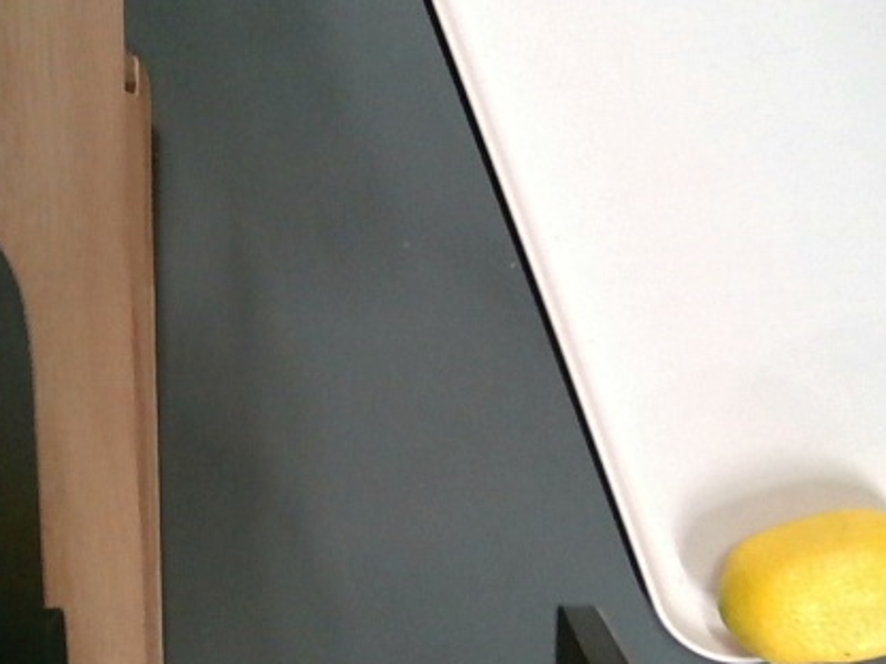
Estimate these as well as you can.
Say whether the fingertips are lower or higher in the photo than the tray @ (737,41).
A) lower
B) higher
A)
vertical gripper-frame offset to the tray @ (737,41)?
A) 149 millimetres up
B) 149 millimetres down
A)
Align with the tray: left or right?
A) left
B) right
B)
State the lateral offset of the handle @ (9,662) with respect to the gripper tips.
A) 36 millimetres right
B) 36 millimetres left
B)
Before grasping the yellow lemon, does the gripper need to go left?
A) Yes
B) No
B)
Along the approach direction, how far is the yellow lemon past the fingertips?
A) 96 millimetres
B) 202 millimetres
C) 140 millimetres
C)
